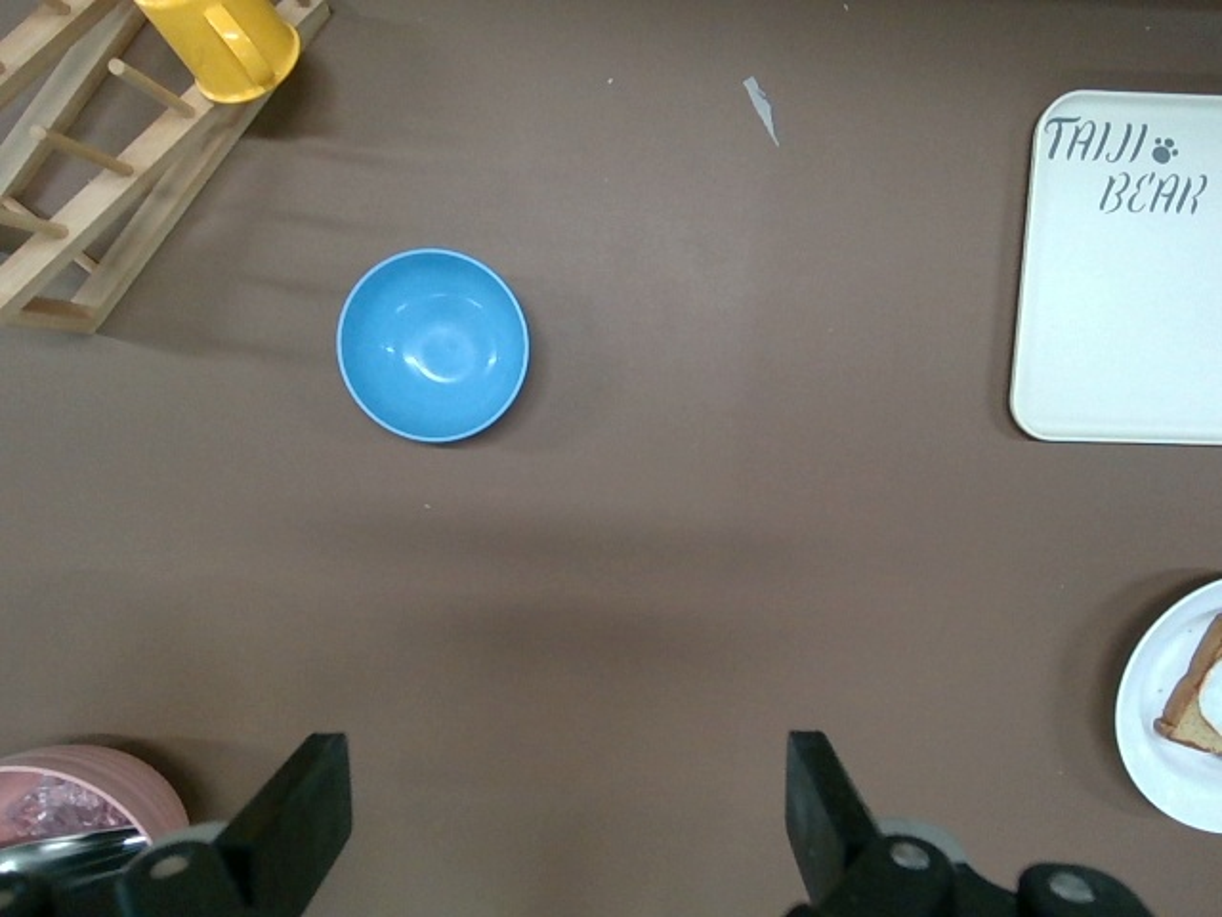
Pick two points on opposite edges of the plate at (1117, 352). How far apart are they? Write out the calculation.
Real size ≈ 26.5 cm
Endpoints: (1115, 440), (1124, 92)
Size in the image = sqrt((1124 - 1115)^2 + (440 - 92)^2) = 348 px
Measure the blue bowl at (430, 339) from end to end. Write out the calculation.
Real size ≈ 13.4 cm
Endpoints: (364, 277), (501, 413)
Size in the image = sqrt((501 - 364)^2 + (413 - 277)^2) = 193 px
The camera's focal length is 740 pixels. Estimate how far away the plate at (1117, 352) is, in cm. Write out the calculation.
Distance = focal length * real size / size in the image = 740 * 26.5 / 348 = 56.4 cm
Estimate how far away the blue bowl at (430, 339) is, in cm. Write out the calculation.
Distance = focal length * real size / size in the image = 740 * 13.4 / 193 = 51.4 cm
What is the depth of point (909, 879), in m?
0.098
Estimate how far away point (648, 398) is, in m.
0.576
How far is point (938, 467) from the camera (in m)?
0.589
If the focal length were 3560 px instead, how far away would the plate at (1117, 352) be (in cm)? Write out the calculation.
Distance = focal length * real size / size in the image = 3560 * 26.5 / 348 = 271.1 cm
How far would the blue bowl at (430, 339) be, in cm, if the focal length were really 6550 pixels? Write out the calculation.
Distance = focal length * real size / size in the image = 6550 * 13.4 / 193 = 454.8 cm
